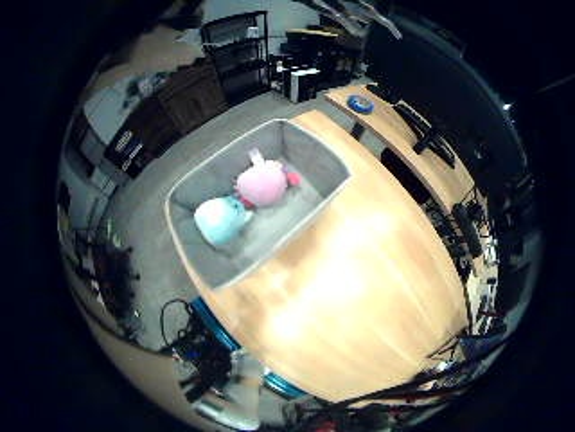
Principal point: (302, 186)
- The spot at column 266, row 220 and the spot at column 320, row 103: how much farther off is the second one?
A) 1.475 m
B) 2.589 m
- A)
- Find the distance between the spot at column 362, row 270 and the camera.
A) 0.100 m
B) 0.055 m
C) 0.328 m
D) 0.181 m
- C)
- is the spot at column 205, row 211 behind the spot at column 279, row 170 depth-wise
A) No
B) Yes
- A)
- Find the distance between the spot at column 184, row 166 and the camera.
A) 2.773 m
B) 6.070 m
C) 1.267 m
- C)
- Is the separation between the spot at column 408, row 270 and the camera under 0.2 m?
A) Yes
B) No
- B)
